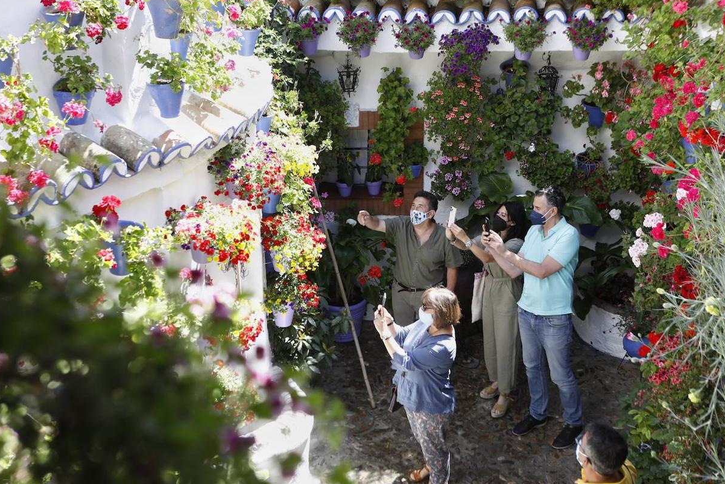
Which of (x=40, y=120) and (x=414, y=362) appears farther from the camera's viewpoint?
(x=414, y=362)

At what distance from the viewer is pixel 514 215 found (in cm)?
548

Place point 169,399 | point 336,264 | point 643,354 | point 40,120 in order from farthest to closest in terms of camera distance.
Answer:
point 336,264 > point 643,354 > point 40,120 > point 169,399

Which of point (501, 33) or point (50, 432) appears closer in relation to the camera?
point (50, 432)

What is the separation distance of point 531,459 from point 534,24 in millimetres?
3659

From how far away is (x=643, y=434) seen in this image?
4072 mm

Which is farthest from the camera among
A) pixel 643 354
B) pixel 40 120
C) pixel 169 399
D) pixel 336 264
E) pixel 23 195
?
pixel 336 264

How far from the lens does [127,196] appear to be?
11.0 ft

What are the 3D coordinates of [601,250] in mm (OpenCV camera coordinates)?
(2270, 83, 6889)

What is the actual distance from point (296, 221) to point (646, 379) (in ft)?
9.15

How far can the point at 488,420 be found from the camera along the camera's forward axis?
584 centimetres

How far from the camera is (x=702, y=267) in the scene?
3.45 m

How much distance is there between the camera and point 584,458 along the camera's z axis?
130 inches

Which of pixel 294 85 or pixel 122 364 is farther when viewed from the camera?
pixel 294 85

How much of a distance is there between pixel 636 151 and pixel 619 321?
191cm

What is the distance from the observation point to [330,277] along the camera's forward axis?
6.85m

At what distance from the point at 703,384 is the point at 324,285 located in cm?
389

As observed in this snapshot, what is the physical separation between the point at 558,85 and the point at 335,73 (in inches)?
88.5

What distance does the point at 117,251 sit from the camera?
9.96 feet

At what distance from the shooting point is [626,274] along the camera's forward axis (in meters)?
6.82

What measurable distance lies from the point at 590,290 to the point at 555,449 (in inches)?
71.1

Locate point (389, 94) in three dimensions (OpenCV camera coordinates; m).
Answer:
(0.27, -1.48, 7.25)

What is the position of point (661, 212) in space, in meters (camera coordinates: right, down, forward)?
(1.98, -0.20, 4.82)
